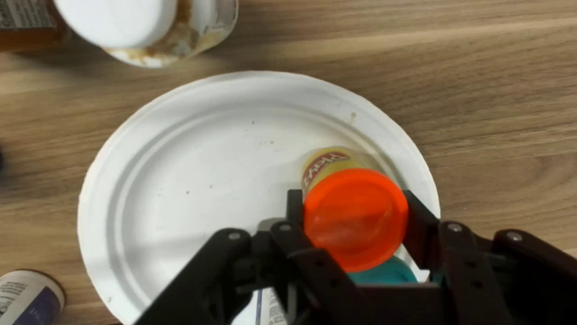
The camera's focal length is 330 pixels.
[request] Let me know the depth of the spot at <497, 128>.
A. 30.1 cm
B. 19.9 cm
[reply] B
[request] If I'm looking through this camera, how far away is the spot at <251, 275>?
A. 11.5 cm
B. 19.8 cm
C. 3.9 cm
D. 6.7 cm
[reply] A
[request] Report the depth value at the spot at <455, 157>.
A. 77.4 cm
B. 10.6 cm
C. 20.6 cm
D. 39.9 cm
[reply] C
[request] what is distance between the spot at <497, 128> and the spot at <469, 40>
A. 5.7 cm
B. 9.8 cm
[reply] A
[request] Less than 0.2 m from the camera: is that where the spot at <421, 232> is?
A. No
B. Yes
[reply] B
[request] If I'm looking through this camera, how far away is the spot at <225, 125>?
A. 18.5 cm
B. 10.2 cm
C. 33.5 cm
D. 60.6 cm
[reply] A
